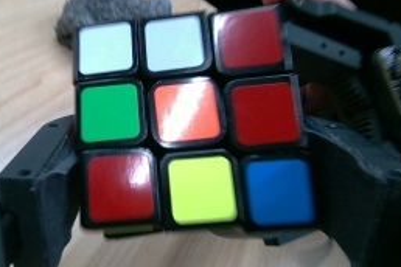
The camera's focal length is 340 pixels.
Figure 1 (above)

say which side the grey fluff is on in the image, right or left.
Left.
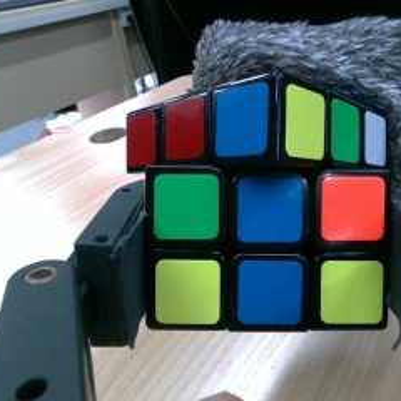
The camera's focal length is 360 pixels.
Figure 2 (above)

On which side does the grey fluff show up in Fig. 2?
Right.
